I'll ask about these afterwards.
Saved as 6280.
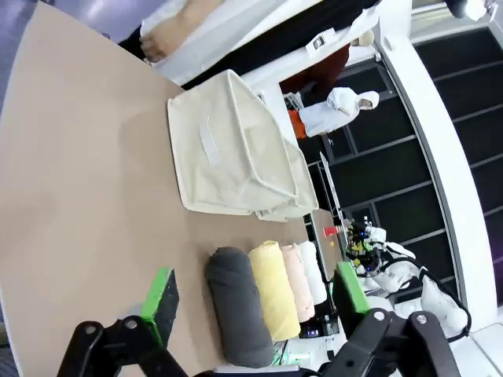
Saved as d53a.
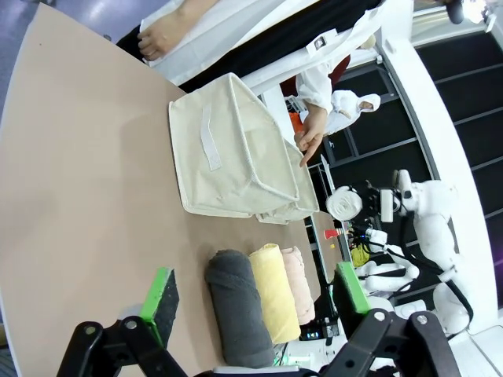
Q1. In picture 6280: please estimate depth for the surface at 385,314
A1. ~9.7 centimetres.

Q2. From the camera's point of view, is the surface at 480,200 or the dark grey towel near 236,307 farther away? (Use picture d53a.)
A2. The surface at 480,200.

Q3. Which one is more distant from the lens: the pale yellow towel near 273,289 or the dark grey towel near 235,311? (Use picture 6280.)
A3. The pale yellow towel.

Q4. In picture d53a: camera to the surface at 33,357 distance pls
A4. ~16.6 centimetres.

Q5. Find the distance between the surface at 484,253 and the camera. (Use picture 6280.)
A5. ~350.5 centimetres.

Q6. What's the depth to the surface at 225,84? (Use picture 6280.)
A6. ~45.4 centimetres.

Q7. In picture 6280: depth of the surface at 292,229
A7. ~104.6 centimetres.

